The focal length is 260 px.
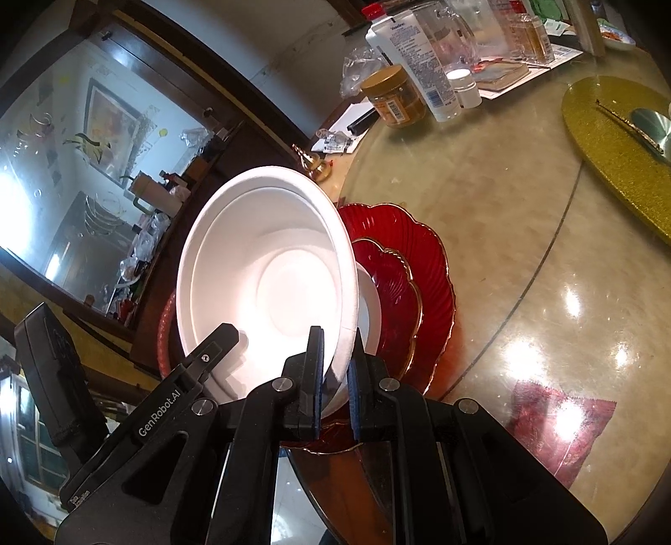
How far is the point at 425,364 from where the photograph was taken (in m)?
0.127

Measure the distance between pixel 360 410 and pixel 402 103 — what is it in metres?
0.355

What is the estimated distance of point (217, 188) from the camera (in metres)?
1.052

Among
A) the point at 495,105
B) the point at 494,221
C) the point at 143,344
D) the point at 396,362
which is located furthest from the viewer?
the point at 143,344

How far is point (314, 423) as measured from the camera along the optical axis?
70mm

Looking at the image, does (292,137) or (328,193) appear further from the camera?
(292,137)

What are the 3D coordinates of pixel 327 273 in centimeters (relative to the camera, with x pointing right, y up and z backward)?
(-0.3, 0.0, -16.5)

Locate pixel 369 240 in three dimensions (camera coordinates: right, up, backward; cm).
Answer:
(3.1, 2.8, -21.2)

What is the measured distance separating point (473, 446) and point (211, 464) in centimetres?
7.4

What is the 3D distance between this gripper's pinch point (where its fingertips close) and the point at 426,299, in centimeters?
6.5

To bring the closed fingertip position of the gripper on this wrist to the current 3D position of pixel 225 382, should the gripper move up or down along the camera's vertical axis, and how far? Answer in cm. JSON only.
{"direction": "down", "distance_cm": 3.9}

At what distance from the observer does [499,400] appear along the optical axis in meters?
0.143

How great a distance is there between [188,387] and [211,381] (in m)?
0.039

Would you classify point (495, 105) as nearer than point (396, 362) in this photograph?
No

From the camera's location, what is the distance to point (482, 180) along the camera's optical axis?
0.235 m

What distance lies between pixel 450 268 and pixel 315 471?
0.236m

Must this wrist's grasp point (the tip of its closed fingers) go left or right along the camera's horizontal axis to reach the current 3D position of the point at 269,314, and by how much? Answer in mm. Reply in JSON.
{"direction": "left", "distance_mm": 48}

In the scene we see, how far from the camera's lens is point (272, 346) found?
177 millimetres

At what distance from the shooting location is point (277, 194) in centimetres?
15.4

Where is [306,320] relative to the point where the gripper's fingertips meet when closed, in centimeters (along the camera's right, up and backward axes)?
(-1.8, 0.6, -4.0)

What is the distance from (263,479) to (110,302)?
3.885 feet

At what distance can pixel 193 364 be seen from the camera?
12.6 cm

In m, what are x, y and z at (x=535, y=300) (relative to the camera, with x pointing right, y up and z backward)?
(0.160, -0.021, -0.157)

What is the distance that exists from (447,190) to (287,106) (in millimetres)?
1731

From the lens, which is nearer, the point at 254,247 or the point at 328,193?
the point at 254,247

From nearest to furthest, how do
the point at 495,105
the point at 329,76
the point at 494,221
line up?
the point at 494,221
the point at 495,105
the point at 329,76

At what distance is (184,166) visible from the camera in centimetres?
100.8
